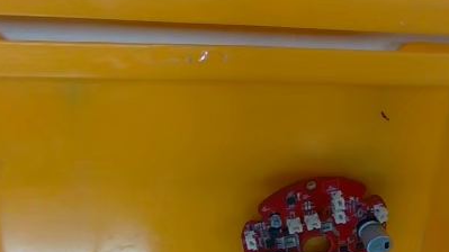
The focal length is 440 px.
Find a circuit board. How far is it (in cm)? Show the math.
Position in the image: (314, 226)
Endpoints: (245, 249), (388, 213)
Span in pixels = sqrt((388 - 245)^2 + (249 - 213)^2) = 147 px
True span: about 8.9 cm
Depth = focal length * true span / span in pixels = 440 * 8.9 / 147 = 26.6 cm
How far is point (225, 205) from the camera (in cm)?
27.3
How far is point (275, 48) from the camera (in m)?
0.180
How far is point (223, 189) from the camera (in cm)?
27.0
